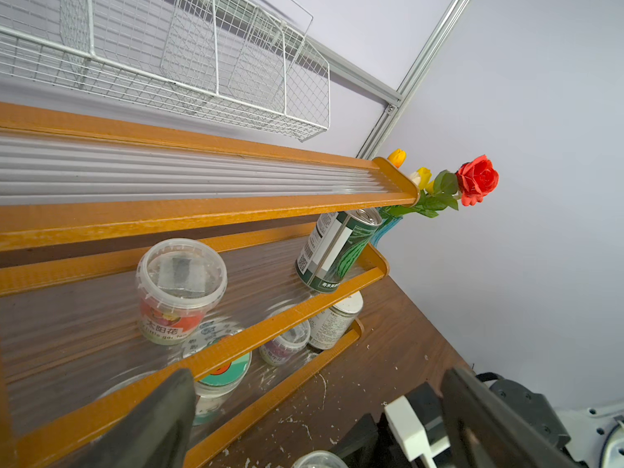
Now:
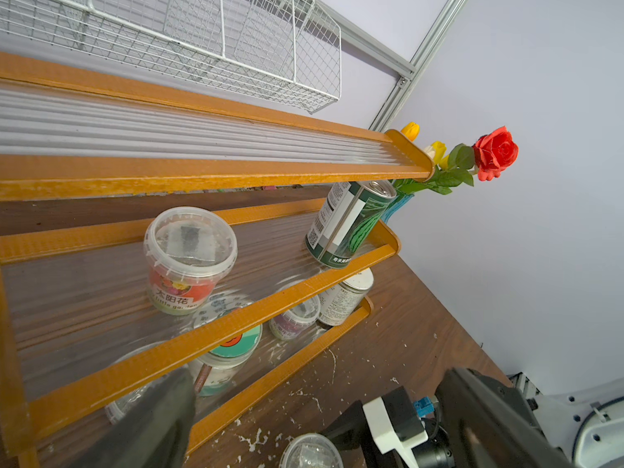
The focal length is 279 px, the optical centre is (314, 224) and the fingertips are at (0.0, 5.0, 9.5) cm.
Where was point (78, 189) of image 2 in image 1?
[77, 235]
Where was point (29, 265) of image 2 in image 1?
[20, 297]
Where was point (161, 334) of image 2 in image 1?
[150, 365]
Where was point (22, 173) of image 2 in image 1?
[26, 223]
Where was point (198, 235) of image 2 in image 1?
[189, 266]
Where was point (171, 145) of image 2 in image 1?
[165, 185]
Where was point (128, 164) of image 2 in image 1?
[124, 208]
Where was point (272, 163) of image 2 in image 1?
[261, 198]
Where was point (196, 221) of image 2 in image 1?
[187, 252]
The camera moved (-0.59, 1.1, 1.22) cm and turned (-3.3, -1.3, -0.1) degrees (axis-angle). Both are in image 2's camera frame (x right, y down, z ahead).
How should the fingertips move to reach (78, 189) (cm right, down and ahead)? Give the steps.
In image 1: (77, 235)
Lens distortion: small, but non-square pixels can throw off triangulation
Estimated depth ≈ 11.9 cm
Right of the camera = (x - centre x) × depth / focal length = (78 - 314) × 11.9 / 279 = -10.1 cm
Down from the camera = (y - centre y) × depth / focal length = (189 - 224) × 11.9 / 279 = -1.5 cm
Offset = (right, down, depth) - fingertips = (-10.1, -1.5, 11.9) - (0.0, 5.0, 9.5) = (-10.1, -6.5, 2.4) cm
Between the fingers? no
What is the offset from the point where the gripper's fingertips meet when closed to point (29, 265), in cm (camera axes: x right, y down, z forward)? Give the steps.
In image 1: (20, 297)
Lens distortion: small, but non-square pixels can throw off triangulation
Estimated depth ≈ 21.2 cm
Right of the camera ≈ -21.8 cm
Down from the camera ≈ 2.9 cm
Offset = (right, down, depth) - fingertips = (-21.8, 2.9, 21.2) - (0.0, 5.0, 9.5) = (-21.8, -2.1, 11.7) cm
Between the fingers? no
